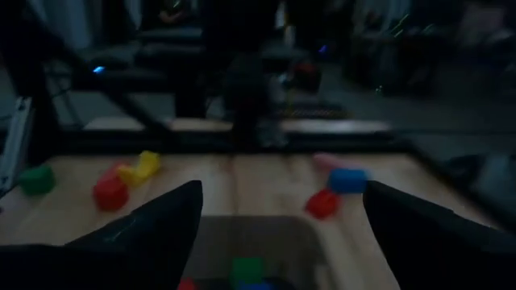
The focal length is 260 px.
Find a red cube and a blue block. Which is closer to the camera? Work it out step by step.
Red cube: at (321, 206), depth ≈ 37.5 cm
Blue block: at (348, 180), depth ≈ 42.3 cm
Depths: 37.5 < 42.3
Answer: red cube
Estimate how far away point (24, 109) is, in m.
0.424
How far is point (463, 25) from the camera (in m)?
3.952
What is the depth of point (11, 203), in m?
0.359
